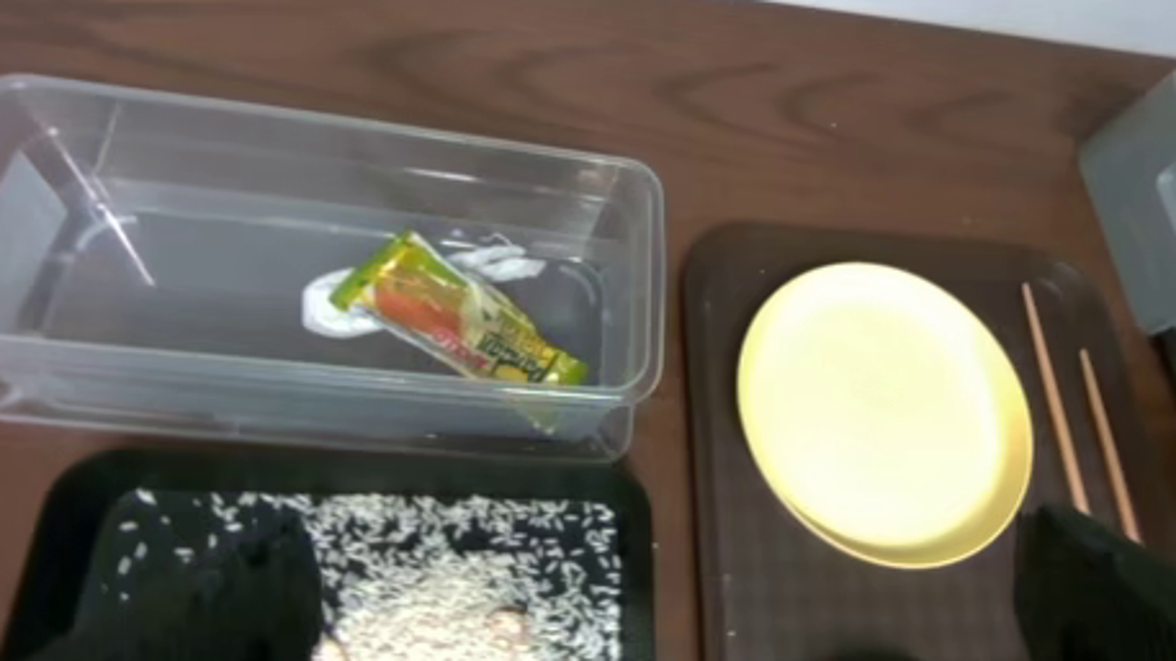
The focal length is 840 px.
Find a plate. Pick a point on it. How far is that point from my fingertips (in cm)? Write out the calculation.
Where the fingertips would meet: pixel (649, 551), depth: about 9.5 cm
Plate: pixel (889, 433), depth: about 49.6 cm
Ahead = object depth - fingertip depth = 49.6 - 9.5 = 40.1 cm
Right of the fingertips: about 13.8 cm
Down from the fingertips: about 7.2 cm
Total distance = sqrt(ahead^2 + right^2 + down^2) = sqrt(40.1^2 + 13.8^2 + 7.2^2) = 43.0 cm
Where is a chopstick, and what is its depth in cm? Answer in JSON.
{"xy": [1100, 412], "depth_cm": 53.7}
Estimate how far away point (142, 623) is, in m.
0.070
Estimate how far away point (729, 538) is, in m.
0.450
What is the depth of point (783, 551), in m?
0.452
